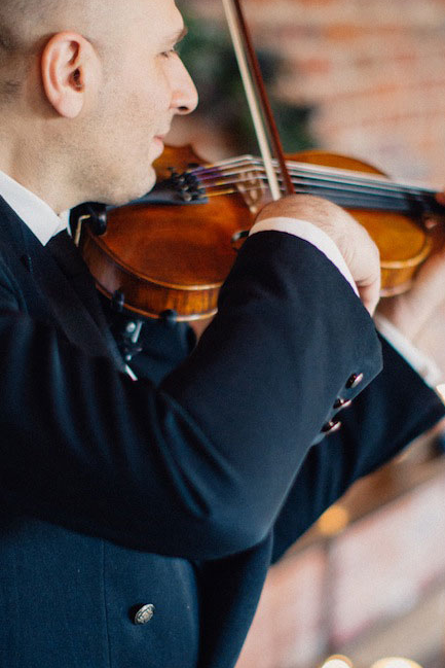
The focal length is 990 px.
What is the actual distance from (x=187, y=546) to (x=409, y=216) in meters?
0.67

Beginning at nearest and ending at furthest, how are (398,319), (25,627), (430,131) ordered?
(25,627) < (398,319) < (430,131)

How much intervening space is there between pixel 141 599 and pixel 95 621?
5 cm

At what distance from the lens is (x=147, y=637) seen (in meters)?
0.95

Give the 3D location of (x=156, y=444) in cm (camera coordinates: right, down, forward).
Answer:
(-5, 8, 71)

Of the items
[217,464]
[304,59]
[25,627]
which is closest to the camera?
[217,464]

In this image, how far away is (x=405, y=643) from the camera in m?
3.10

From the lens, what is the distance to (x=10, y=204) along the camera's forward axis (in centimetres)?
92

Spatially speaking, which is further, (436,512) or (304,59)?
(436,512)

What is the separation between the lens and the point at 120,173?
956mm

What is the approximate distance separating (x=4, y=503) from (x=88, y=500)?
0.48 ft

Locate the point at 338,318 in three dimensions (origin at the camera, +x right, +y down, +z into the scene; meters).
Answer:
(0.09, -0.01, 0.80)

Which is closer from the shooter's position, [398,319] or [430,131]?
[398,319]

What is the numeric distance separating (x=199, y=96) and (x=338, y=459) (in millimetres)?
1138

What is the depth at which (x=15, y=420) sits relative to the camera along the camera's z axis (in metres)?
0.72

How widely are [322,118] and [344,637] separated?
5.11 ft

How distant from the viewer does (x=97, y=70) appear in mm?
891

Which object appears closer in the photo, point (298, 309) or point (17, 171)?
point (298, 309)

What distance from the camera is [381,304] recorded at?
47.4 inches

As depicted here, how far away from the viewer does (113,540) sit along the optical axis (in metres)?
0.76

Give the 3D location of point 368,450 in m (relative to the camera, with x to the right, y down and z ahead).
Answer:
(0.17, 0.14, 1.17)

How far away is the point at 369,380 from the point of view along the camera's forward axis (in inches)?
33.9

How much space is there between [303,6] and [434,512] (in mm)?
1709
